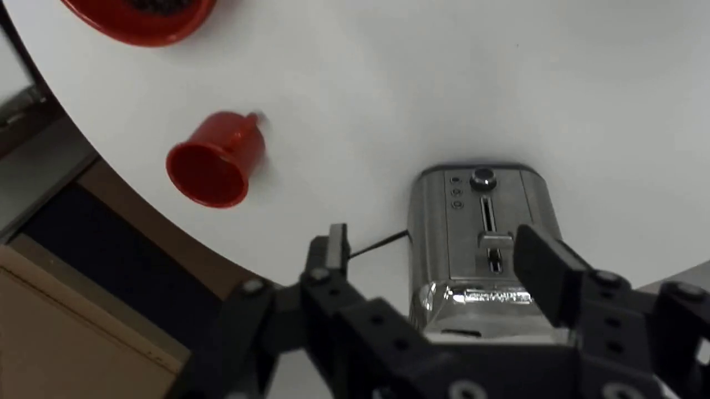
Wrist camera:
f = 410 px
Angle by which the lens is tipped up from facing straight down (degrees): 41 deg
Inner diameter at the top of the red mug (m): 0.08 metres
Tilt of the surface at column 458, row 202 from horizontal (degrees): 81 deg
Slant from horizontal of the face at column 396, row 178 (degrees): 0 deg
